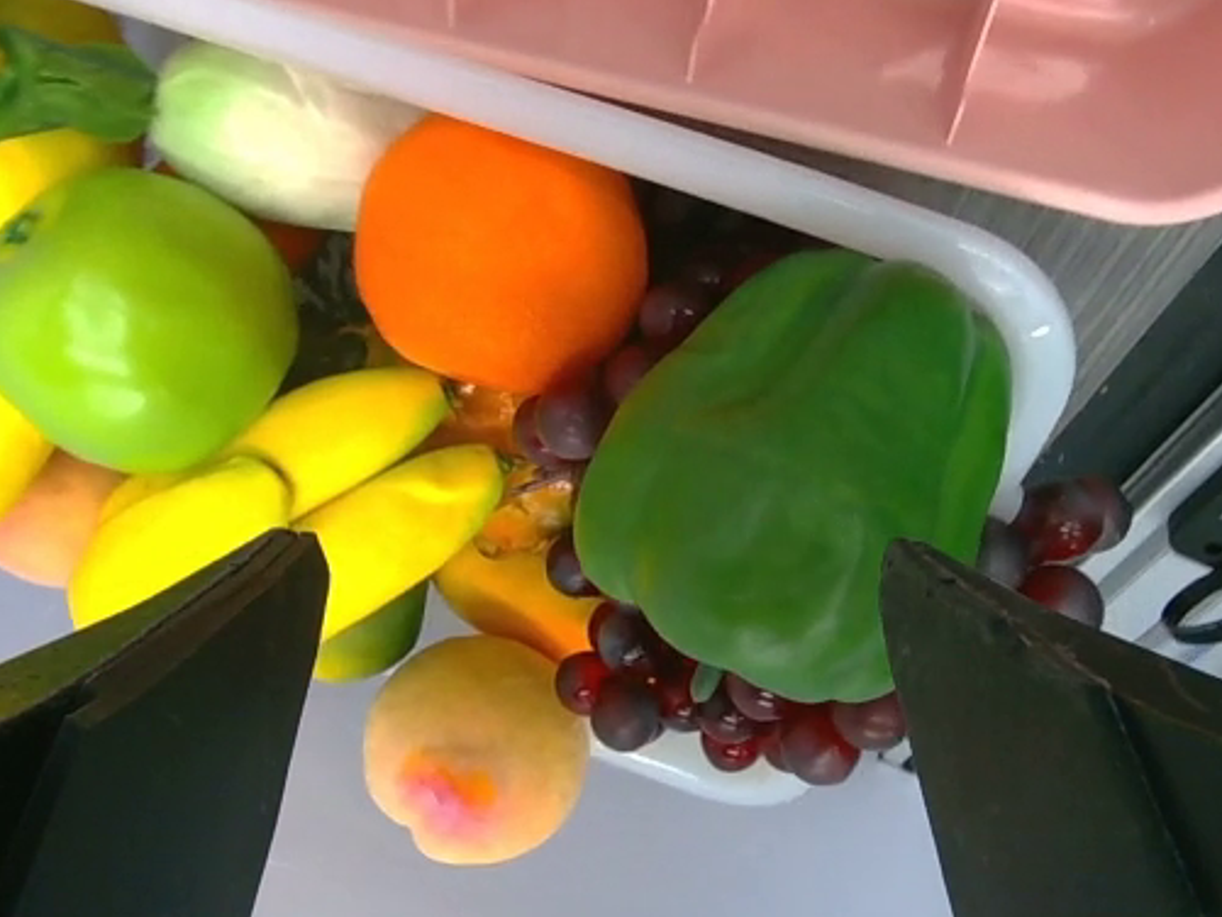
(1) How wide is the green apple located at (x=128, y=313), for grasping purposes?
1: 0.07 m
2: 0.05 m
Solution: 1
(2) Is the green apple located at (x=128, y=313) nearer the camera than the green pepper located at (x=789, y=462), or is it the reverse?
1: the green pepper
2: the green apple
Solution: 1
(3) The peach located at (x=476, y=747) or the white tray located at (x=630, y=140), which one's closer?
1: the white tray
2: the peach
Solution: 1
